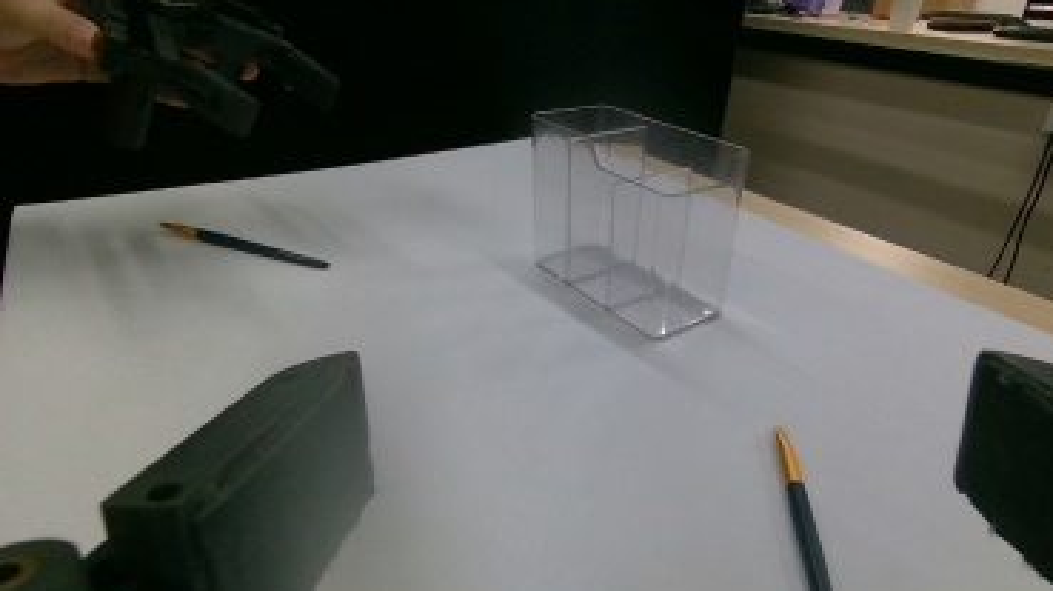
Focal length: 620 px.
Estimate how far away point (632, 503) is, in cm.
24.5
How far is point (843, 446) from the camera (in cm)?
27.9
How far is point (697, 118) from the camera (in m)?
1.38
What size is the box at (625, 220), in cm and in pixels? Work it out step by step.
True span ≈ 12.2 cm
Opposite edges: (610, 309), (644, 118)
Apparent span = √((644 − 610)² + (309 − 118)²) = 194 px
